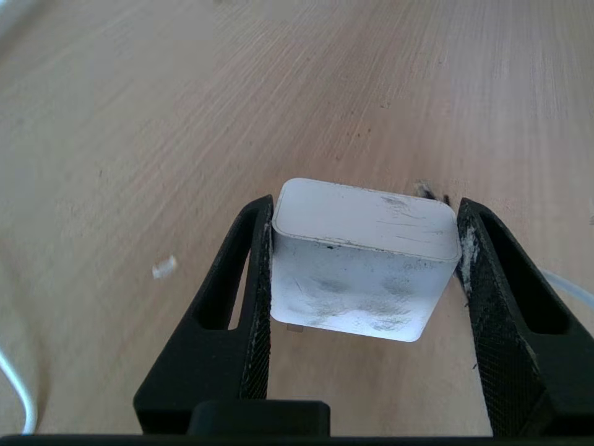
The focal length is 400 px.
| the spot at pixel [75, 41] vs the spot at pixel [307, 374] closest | spot at pixel [307, 374] |
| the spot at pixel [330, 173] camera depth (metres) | 0.19 |
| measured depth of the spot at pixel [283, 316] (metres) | 0.14 |
